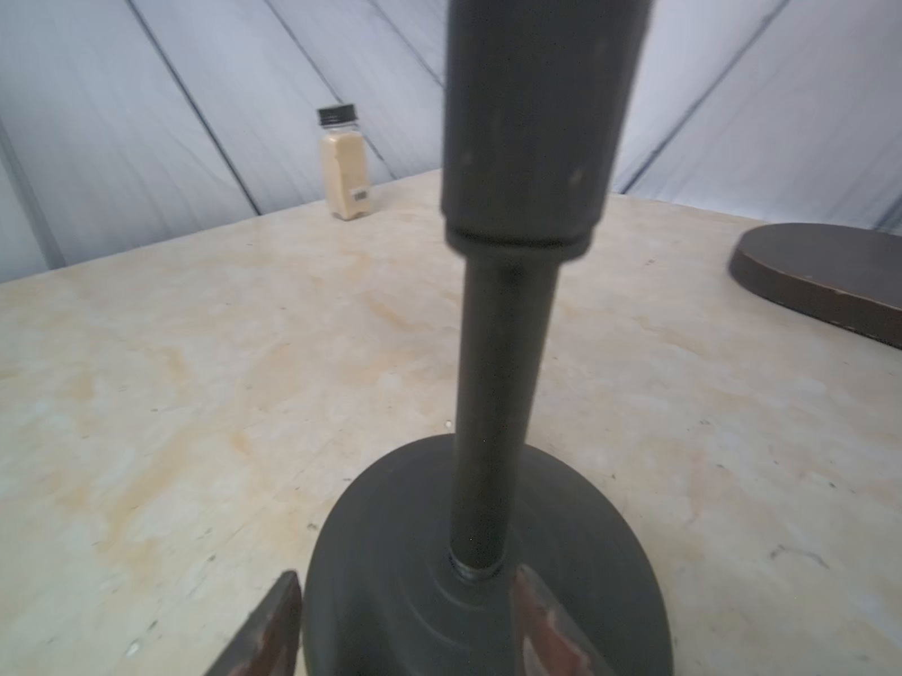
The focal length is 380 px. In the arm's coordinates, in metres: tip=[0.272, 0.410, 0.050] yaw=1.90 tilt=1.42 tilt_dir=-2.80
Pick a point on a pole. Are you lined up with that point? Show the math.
Pole: at (503, 381)
Where the gripper would land, going straight down: (416, 615)
Error right in the picture ≈ 0.020 m
Error up in the picture ≈ 0.007 m
Picture right, in the arm's axes = (cos(yaw), sin(yaw)) = (cos(1.90), sin(1.90)) = (-0.323, 0.946)
Picture up, in the arm's axes = (-sin(yaw), cos(yaw)) = (-0.946, -0.323)
Move = error right × picture right + error up × picture up = 0.020 × (-0.323, 0.946) + 0.007 × (-0.946, -0.323) = (-0.013, 0.017) m
New position = tip + move = (0.272, 0.410) + (-0.013, 0.017) = (0.259, 0.427) m
Length of the move = √((-0.013)² + 0.017²) = 0.021 m
Lined up (within 0.02 m)? 0.021 ≥ 0.02, so no
